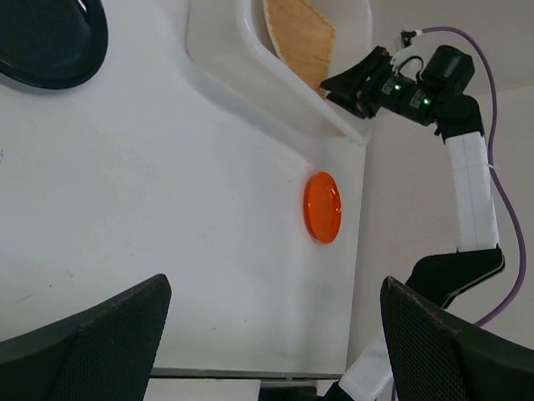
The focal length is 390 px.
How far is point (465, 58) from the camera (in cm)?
59.6
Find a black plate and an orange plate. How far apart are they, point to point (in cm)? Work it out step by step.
Black plate: at (35, 34), depth ≈ 34.4 cm
Orange plate: at (323, 206), depth ≈ 82.9 cm
Difference across the image ≈ 32.1 cm
Depth difference = 82.9 - 34.4 = 48.5 cm
Distance = √(difference across the image² + depth difference²) = √(32.1² + 48.5²) = 58.2 cm
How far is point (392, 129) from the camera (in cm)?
109.4
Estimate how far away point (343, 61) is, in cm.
77.7
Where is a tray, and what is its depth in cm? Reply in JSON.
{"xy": [221, 43], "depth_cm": 47.1}
